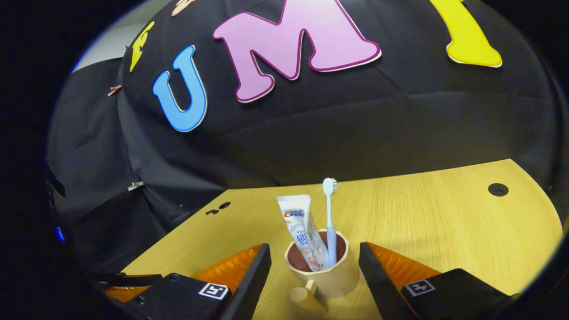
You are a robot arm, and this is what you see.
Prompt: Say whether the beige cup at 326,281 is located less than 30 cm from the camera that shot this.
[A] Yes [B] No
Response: A

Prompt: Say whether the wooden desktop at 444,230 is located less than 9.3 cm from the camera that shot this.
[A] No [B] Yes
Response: A

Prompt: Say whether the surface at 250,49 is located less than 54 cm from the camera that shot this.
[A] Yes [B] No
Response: A

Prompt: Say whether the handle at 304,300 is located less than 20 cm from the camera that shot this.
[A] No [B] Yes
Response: B

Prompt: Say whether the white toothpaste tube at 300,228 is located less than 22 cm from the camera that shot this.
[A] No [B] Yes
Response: B

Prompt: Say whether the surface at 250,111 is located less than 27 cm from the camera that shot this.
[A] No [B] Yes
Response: A

